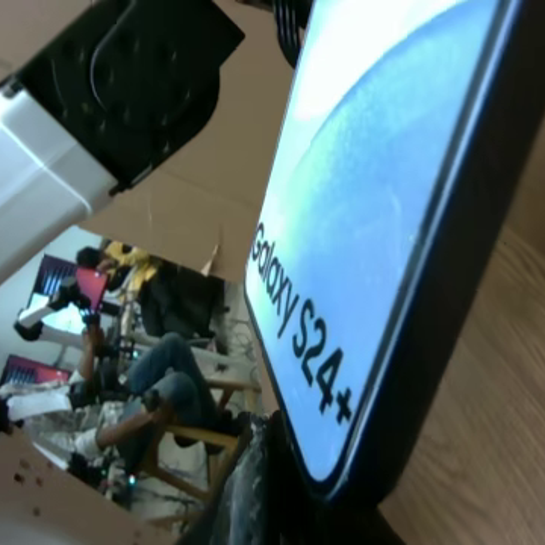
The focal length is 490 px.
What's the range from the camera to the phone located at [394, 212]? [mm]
The depth of the phone located at [394, 212] is 52 millimetres.
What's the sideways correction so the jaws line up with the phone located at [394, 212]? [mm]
Compared with the fingertips, the phone located at [394, 212] sits off to the side by 10 millimetres to the right.
